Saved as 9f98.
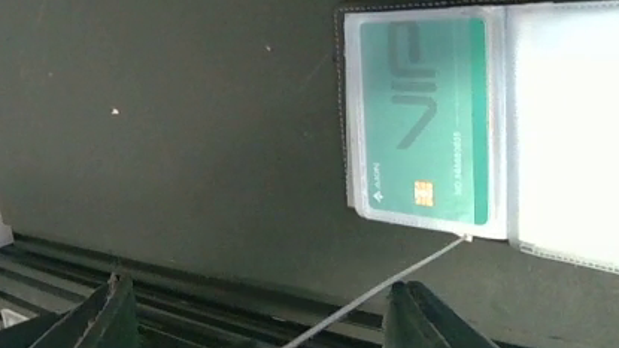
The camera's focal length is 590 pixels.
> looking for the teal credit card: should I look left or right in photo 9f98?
Right
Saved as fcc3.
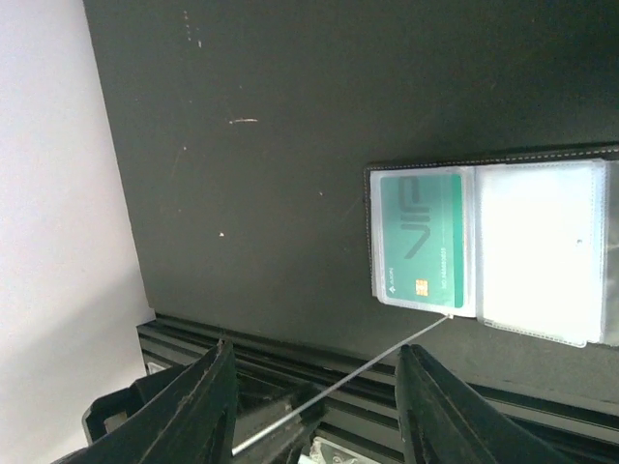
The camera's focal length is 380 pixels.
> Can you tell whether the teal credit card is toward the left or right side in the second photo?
Right
